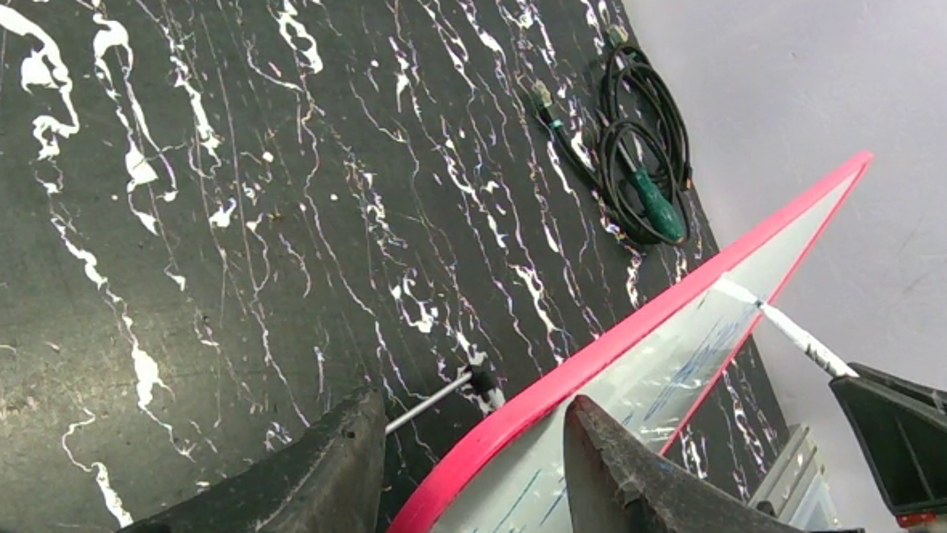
Question: My fingers vs the white marker seen at (827, 358): how far apart, left to right? I need it in millimetres. Leave out the unit. Count right as positive.
Answer: 204

Question: Tell me the along-axis distance from the gripper's tips to the white marker seen at (827, 358). I need it in millimetres. Leave out the unit.
Answer: 157

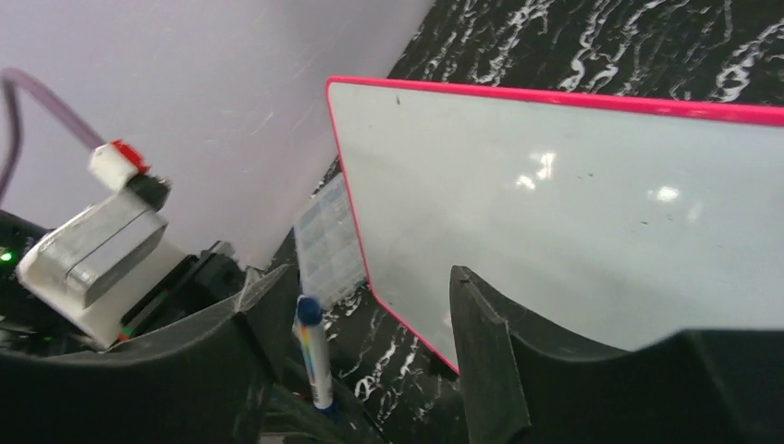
Question: My fingers vs the marker seen at (319, 369): how far apart, left to right? I need it in millimetres. Leave out the unit. Count right as positive.
Answer: -33

Question: Tell me the along-axis distance from the gripper's tips to the whiteboard seen at (603, 199). I need it in millimetres. Leave out the unit.
Answer: 52

